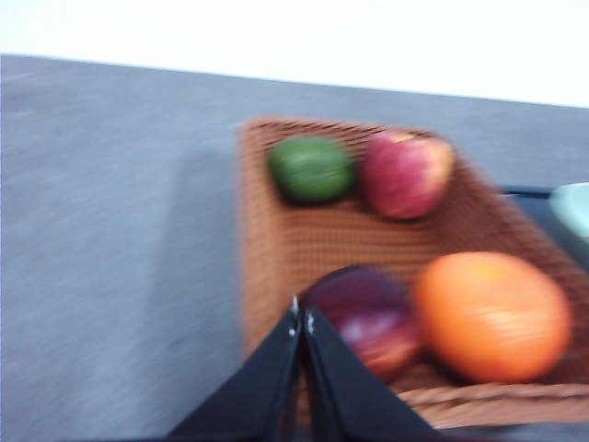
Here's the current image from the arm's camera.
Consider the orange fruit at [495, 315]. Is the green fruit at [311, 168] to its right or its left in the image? left
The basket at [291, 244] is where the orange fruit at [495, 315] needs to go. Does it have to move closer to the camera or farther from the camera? farther
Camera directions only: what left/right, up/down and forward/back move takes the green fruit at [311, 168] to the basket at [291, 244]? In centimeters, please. left 1.6, then down 6.1, then back 1.9
